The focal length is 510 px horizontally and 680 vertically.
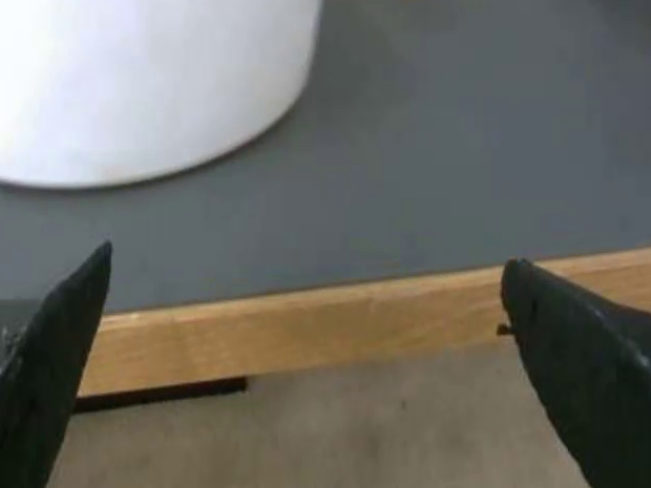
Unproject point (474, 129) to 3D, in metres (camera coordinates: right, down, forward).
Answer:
(0.066, -0.038, 0.242)

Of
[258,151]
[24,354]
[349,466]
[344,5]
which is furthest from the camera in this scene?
[349,466]

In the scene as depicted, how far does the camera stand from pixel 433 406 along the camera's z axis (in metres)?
1.123

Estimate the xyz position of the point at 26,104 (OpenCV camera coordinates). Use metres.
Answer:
(-0.102, -0.036, 0.165)

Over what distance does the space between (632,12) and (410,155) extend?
0.719 ft

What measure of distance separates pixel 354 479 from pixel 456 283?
2.851ft

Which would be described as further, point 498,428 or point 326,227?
point 498,428

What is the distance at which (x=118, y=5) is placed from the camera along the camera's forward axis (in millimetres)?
153

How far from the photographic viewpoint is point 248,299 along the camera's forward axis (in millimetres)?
166

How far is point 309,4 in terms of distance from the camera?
215 mm

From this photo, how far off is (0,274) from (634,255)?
21.8 centimetres

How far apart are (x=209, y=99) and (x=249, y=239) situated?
0.140ft

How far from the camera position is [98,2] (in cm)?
15.0

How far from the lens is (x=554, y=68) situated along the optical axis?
28.8cm

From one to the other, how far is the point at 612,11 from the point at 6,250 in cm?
36.6

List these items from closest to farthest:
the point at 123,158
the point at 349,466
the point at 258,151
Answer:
the point at 123,158, the point at 258,151, the point at 349,466

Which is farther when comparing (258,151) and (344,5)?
(344,5)

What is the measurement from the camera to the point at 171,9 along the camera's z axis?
162mm

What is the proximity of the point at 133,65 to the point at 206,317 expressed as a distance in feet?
0.221

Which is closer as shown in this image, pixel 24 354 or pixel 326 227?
pixel 24 354

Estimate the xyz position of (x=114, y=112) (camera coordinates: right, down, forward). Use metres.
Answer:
(-0.074, -0.034, 0.173)

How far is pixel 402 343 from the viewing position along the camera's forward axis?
187 mm

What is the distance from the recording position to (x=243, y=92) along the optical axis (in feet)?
0.651
